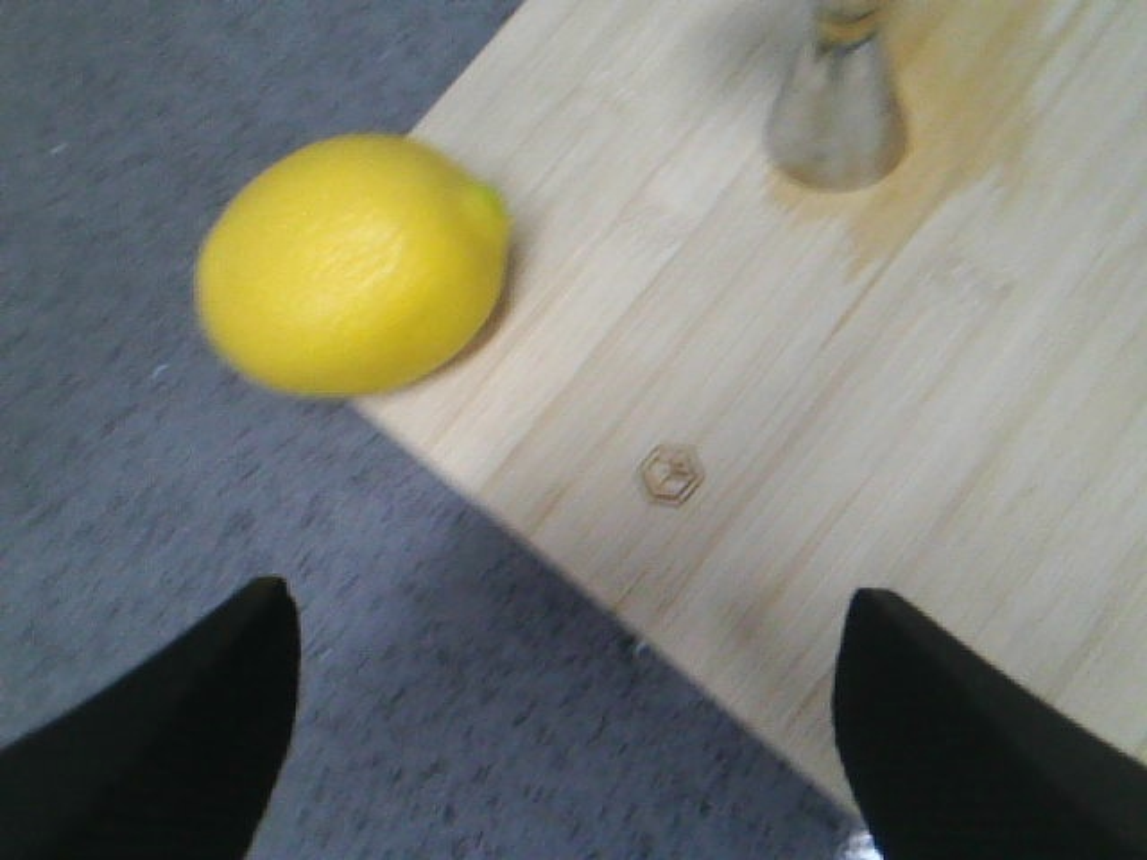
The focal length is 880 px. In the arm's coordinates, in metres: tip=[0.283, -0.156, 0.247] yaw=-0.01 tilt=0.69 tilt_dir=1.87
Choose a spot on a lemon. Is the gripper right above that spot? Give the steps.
Lemon: pixel (352, 260)
Spot straight below the gripper: (668, 659)
Error right in the picture ≈ -0.068 m
Error up in the picture ≈ 0.087 m
Picture right, in the arm's axes = (cos(yaw), sin(yaw)) = (cos(-0.01), sin(-0.01)) = (1.000, -0.010)
Picture up, in the arm's axes = (-sin(yaw), cos(yaw)) = (0.010, 1.000)
Move = error right × picture right + error up × picture up = -0.068 × (1.000, -0.010) + 0.087 × (0.010, 1.000) = (-0.067, 0.088) m
Goal = tip + move = (0.283, -0.156) + (-0.067, 0.088) = (0.216, -0.068) m
Distance to move = √((-0.067)² + 0.088²) = 0.111 m
Lined up (within 0.02 m)? 0.111 ≥ 0.02, so no
